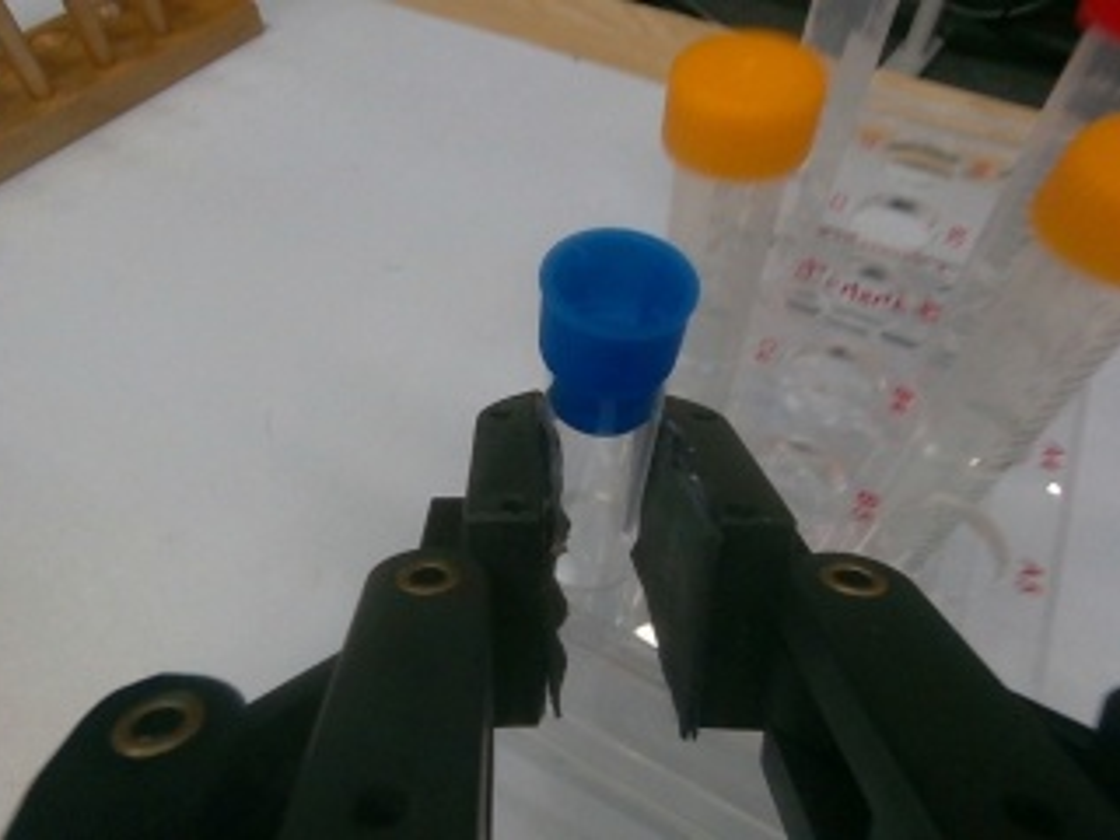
To bring the orange-capped tube at x=747, y=82 to the horizontal middle of the image, push it to the left.
the on-screen vertical direction for getting the orange-capped tube at x=747, y=82 to the blue cap at x=617, y=271 is down
